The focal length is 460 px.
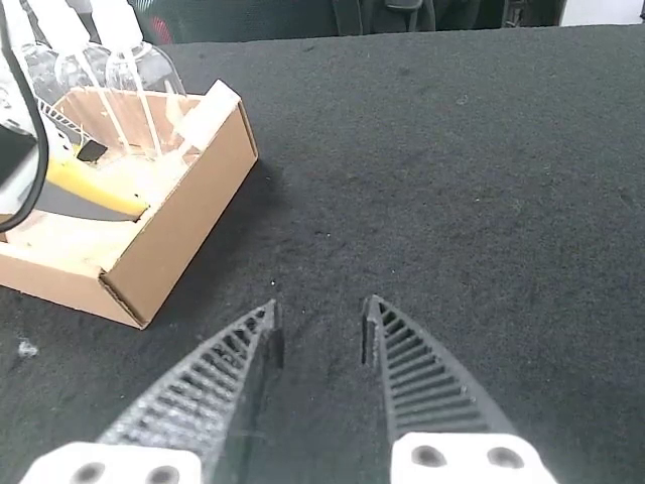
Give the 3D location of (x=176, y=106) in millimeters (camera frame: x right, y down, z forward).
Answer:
(-106, -101, 348)

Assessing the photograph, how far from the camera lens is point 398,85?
0.39 metres

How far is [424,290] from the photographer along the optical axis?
26.2 cm

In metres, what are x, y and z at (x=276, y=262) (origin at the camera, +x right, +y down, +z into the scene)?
(-0.025, 0.016, 0.295)

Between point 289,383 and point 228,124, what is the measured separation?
0.596 ft

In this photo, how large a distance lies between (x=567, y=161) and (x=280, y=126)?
0.709ft

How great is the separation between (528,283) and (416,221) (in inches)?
3.00

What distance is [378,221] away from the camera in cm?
30.1

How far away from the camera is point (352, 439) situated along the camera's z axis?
21.9 centimetres

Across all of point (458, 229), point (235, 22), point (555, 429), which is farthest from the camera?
point (235, 22)

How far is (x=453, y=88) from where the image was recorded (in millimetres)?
368

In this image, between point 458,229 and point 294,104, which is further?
point 294,104

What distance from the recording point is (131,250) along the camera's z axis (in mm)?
255

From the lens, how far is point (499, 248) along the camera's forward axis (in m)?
0.27

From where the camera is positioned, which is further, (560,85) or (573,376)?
(560,85)

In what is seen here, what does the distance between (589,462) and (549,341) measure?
0.06 m

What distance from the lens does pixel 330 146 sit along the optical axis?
0.35m

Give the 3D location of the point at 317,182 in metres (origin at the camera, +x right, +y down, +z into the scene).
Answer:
(0.002, -0.042, 0.334)

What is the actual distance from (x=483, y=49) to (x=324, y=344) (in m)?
0.30

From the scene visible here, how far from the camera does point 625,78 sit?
1.107 feet

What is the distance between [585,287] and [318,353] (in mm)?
147

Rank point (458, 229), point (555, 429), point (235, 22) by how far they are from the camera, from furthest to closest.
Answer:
point (235, 22) → point (458, 229) → point (555, 429)

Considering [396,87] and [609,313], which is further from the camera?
[396,87]
